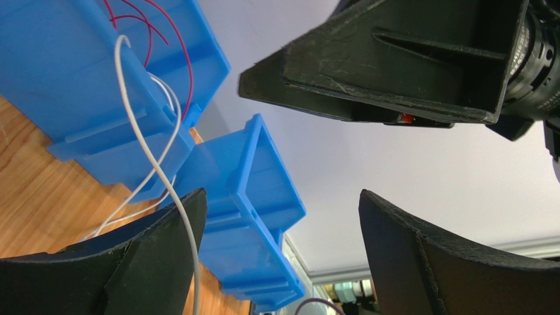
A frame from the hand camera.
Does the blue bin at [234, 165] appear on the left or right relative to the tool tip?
left
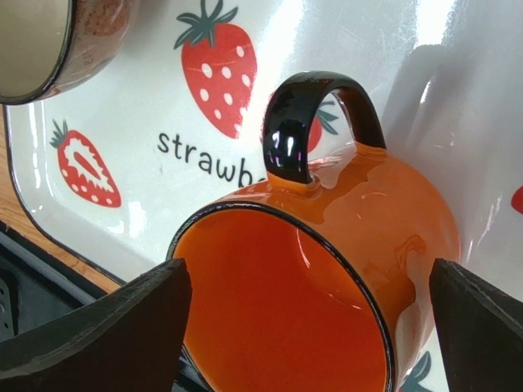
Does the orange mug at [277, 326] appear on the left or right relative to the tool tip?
left
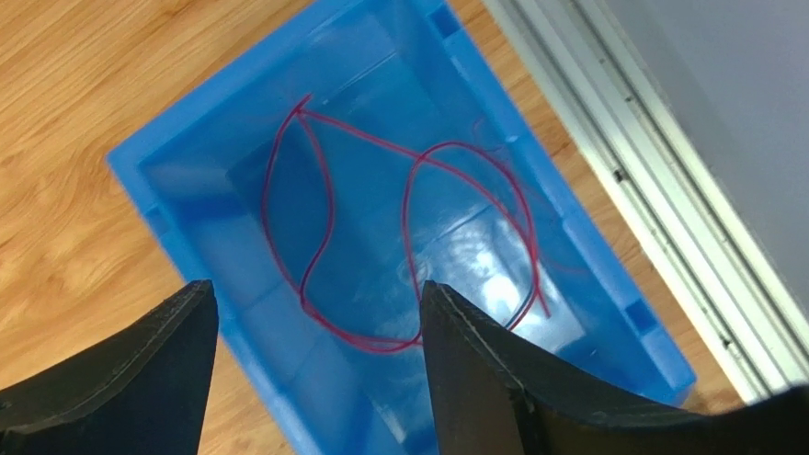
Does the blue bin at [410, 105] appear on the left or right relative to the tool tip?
right
